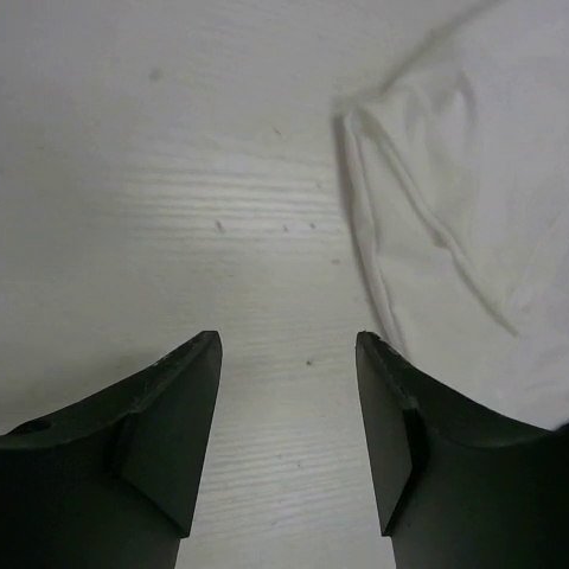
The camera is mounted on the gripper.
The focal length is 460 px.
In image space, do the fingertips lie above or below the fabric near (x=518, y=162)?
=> Below
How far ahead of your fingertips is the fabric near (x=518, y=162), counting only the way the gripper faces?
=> About 14.6 cm
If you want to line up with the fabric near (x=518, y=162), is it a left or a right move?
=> Right
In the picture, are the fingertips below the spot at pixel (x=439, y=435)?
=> No
